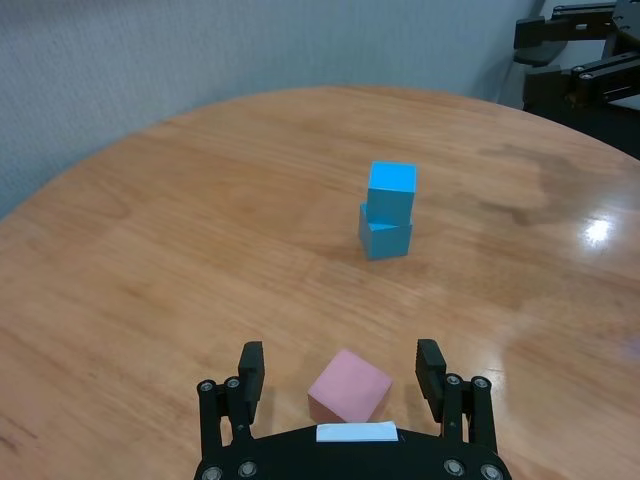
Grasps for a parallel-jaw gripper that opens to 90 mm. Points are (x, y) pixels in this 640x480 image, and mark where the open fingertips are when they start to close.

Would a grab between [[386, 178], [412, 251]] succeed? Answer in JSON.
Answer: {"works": true}

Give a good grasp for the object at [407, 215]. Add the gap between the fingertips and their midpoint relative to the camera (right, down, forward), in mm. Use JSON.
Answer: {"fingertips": [[347, 215], [427, 208]], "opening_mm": 57, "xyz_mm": [51, -23, 276]}

